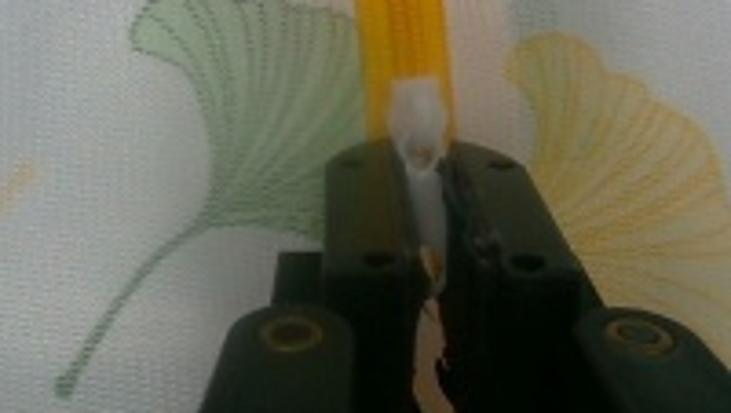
The camera sees the spot at (126, 206) at a depth of 113 mm.
From the viewpoint, the spot at (137, 133) is farther than the spot at (524, 378) by approximately 40 mm.
The spot at (162, 275) has a depth from the camera of 109 mm.
The distance between the lens and the spot at (725, 202) is 142 mm.
The camera sees the spot at (206, 16) at a depth of 110 mm.
The distance of the spot at (524, 378) from the spot at (137, 133) is about 69 mm.
Measured from the camera, the spot at (338, 129) is 110 mm away.
